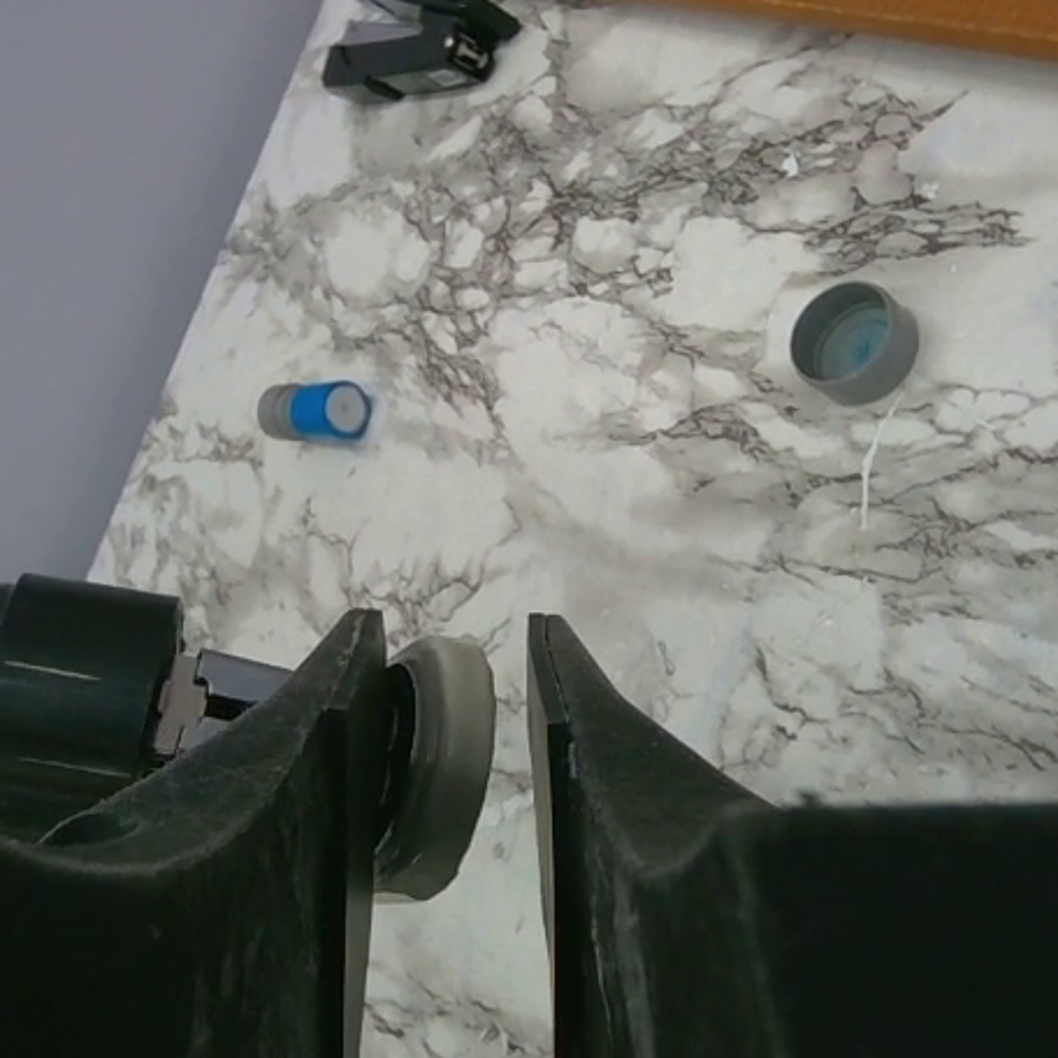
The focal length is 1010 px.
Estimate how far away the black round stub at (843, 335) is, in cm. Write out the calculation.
Actual size ~ 3.6 cm
Edge pixels: (806, 307), (903, 379)
Size in the image = sqrt((903 - 806)**2 + (379 - 307)**2) = 121 px
Depth = focal length * actual size / size in the image = 1010 * 3.6 / 121 = 30.0 cm
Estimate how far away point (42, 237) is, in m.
0.667
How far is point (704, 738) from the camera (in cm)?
29.6
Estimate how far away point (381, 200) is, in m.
0.540
